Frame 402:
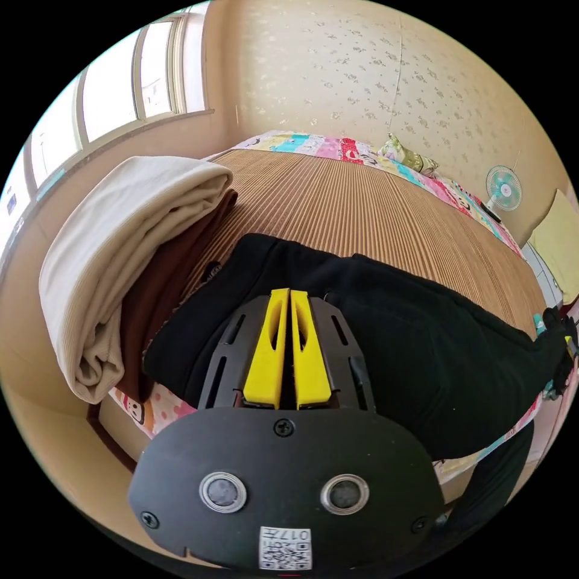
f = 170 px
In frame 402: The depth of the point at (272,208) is 14.5 inches.
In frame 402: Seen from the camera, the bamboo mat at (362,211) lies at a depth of 15.2 inches.
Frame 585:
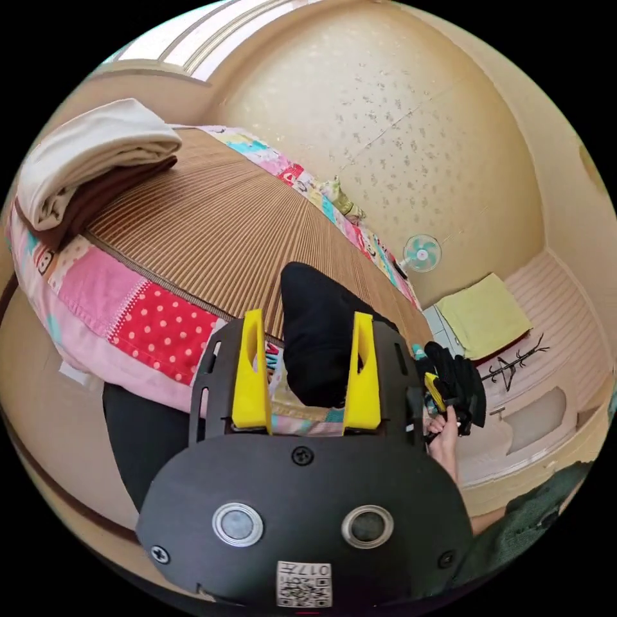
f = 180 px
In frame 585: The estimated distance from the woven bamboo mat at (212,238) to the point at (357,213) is 62.1 inches.
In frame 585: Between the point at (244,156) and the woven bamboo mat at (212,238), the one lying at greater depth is the point at (244,156).
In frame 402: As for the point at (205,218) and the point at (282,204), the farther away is the point at (282,204).
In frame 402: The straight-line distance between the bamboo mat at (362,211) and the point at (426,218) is 10.6 inches.
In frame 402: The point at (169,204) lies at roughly 6.5 inches from the camera.
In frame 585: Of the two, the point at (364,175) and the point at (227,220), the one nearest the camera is the point at (227,220).
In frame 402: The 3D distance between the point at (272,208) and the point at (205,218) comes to 6.5 inches.
